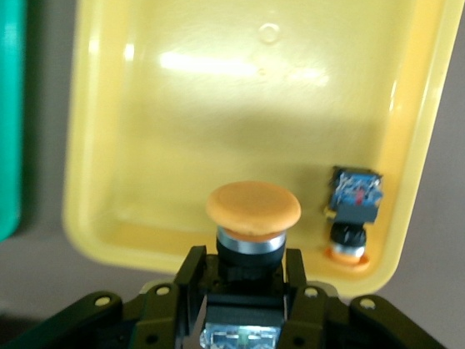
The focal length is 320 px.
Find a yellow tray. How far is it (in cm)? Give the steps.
Pixel: (272, 65)
Edges: (72, 98), (433, 123)
Apparent span = √((433 - 72)² + (123 - 98)²) = 362 px
Physical span ≈ 26.7 cm
Distance from the camera = focal length · physical span / apparent span = 320 · 26.7 / 362 = 23.6 cm
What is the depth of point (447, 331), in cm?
30.3
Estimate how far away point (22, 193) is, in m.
0.27
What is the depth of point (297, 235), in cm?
28.3
